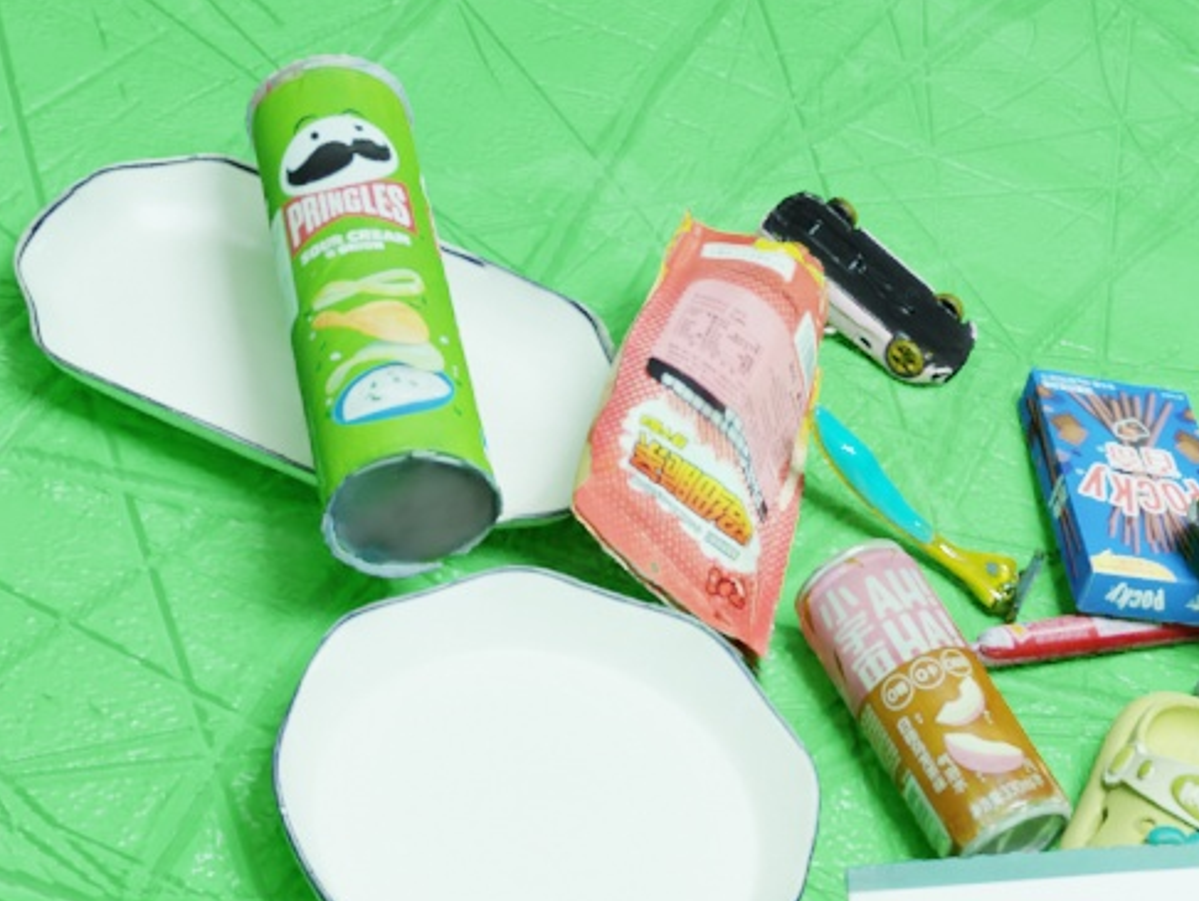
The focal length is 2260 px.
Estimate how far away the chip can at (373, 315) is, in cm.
92.8
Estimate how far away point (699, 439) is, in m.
0.95
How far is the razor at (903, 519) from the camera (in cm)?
101.9
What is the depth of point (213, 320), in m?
0.96
